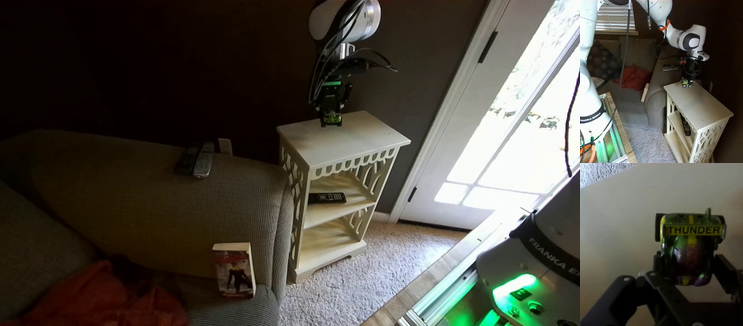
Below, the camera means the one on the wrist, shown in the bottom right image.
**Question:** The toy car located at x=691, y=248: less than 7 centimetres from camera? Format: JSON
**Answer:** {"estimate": false}

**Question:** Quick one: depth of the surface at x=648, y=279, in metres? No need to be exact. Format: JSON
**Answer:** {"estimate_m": 0.12}

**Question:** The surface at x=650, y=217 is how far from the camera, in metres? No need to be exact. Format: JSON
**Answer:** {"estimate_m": 0.25}

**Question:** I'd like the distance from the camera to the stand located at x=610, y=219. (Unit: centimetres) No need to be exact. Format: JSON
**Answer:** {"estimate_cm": 25}

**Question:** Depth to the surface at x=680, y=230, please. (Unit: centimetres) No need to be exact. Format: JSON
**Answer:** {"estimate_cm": 13}

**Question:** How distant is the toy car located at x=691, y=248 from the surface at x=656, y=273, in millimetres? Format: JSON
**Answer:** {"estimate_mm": 35}

